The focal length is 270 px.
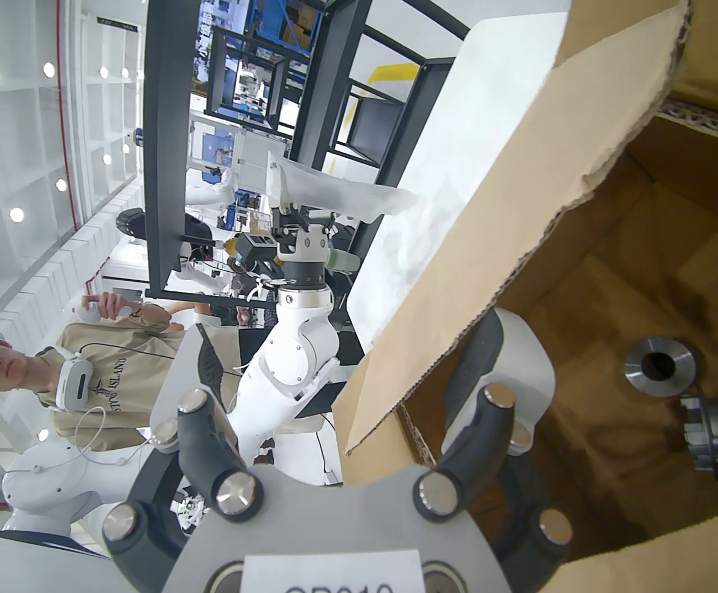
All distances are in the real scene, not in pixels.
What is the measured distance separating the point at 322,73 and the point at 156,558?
86.5 centimetres

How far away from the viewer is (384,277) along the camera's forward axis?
0.580 m

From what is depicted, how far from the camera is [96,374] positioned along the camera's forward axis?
77.8cm

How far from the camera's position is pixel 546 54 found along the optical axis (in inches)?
11.09

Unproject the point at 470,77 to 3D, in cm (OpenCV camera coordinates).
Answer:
(18.8, -34.8, 39.0)

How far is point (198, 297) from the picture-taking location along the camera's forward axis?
2.451 feet

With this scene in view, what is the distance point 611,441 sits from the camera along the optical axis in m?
0.213

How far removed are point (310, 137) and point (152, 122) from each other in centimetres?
33.4

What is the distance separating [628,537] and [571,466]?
6.3 centimetres

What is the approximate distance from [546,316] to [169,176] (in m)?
0.784

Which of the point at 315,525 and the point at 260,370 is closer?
the point at 315,525

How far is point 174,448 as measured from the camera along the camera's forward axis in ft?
0.255

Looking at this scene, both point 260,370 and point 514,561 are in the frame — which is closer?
point 514,561

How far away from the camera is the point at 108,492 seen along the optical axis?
426 millimetres

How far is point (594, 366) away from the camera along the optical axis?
0.230 meters

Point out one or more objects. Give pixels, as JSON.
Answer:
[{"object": "metal ring", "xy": [659, 365]}]

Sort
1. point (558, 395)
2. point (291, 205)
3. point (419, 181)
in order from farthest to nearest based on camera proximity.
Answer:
1. point (419, 181)
2. point (291, 205)
3. point (558, 395)

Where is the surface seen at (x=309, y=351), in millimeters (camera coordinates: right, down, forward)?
(-54, 68, 359)
